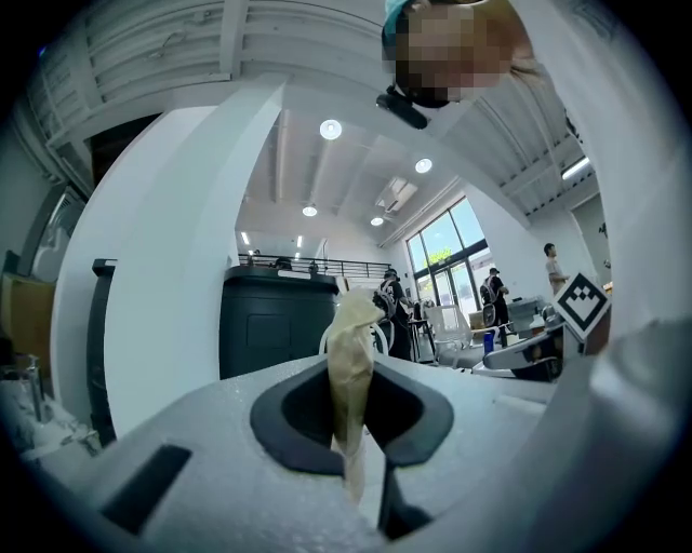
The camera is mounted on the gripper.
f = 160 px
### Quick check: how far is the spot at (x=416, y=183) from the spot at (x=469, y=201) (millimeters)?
The Euclidean distance from the spot at (x=416, y=183) to the spot at (x=469, y=201) measures 1887 millimeters.

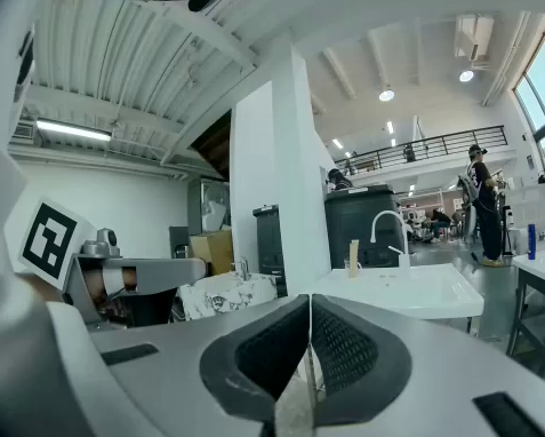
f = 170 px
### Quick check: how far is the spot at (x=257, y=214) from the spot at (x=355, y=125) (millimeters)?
The Euclidean distance from the spot at (x=257, y=214) to the spot at (x=355, y=125) measures 5743 millimeters.

